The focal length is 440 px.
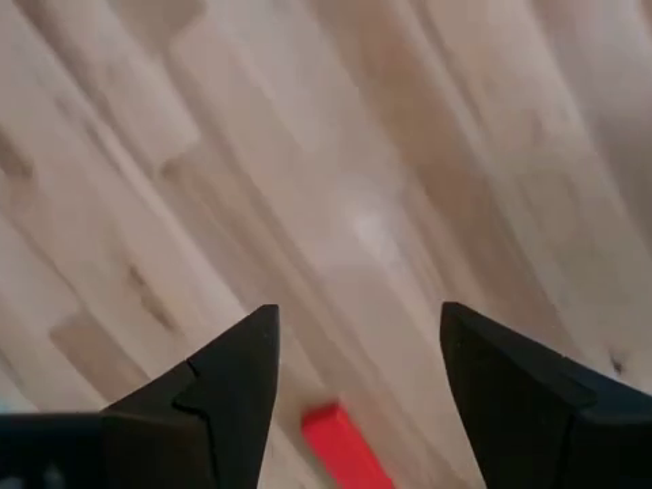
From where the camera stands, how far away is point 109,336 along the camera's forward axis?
0.297 m

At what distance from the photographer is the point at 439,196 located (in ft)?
0.834

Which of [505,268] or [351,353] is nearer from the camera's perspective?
[505,268]

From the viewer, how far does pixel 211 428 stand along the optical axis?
6.1 centimetres

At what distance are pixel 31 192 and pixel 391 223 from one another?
22.3 centimetres

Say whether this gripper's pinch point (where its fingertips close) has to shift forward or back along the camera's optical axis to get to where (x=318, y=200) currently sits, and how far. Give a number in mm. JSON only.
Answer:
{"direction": "forward", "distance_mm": 151}

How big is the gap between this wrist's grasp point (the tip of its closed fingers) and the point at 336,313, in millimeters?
173

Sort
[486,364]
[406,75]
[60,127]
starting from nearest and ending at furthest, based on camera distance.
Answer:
[486,364] < [406,75] < [60,127]

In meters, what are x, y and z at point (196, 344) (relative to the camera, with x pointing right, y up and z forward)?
(-0.087, -0.067, 0.294)

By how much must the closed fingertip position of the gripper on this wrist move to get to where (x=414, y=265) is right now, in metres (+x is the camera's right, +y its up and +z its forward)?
(0.044, 0.006, 0.159)

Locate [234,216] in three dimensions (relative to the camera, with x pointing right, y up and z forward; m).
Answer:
(-0.055, 0.017, 0.266)

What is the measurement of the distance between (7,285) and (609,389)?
34.1 centimetres

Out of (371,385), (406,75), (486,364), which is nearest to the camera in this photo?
(486,364)

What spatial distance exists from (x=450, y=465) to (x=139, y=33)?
0.339 m

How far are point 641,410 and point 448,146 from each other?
0.205 meters

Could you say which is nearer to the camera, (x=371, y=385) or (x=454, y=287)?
(x=454, y=287)

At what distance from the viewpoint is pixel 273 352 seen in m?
0.096

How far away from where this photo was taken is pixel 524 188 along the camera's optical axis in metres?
0.249

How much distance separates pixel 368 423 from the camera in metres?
0.304

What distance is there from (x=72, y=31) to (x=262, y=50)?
0.107 m

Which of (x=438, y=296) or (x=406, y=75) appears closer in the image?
(x=406, y=75)

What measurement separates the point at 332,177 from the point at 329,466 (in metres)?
0.196

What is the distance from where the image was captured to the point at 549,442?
0.063 meters

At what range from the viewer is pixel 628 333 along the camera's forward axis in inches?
10.67

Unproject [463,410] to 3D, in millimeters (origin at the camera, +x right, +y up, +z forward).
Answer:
(29, -35, 92)

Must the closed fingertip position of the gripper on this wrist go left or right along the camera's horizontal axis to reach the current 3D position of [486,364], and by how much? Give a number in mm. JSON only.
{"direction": "right", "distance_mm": 20}

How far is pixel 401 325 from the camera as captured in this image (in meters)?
0.280
